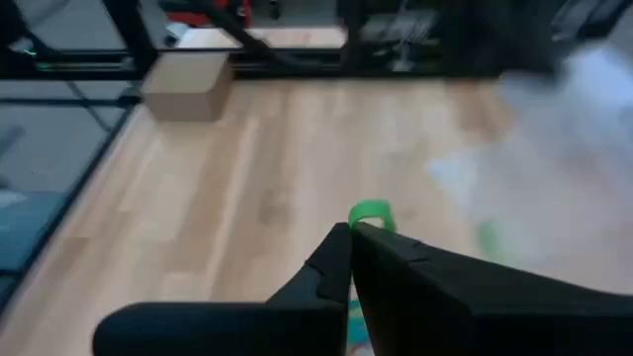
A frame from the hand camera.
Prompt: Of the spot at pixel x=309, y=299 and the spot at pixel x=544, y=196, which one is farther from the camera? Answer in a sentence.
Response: Comparing how far the spot at pixel x=544, y=196 and the spot at pixel x=309, y=299 are from the camera, the farther is the spot at pixel x=544, y=196.

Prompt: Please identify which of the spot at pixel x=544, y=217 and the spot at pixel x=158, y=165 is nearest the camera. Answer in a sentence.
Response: Of the spot at pixel x=544, y=217 and the spot at pixel x=158, y=165, the camera is closer to the spot at pixel x=544, y=217.

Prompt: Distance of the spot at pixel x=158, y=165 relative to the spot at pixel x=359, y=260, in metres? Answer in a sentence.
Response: The 3D distance between the spot at pixel x=359, y=260 and the spot at pixel x=158, y=165 comes to 0.413 meters.

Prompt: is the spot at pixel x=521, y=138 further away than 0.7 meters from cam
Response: No.

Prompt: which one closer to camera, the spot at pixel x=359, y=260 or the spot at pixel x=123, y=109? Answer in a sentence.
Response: Looking at the spot at pixel x=359, y=260 and the spot at pixel x=123, y=109, the camera sits closer to the spot at pixel x=359, y=260.

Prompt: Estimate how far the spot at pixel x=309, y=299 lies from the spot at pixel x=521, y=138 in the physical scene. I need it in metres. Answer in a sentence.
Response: The spot at pixel x=309, y=299 lies at a distance from the spot at pixel x=521, y=138 of about 0.482 meters.

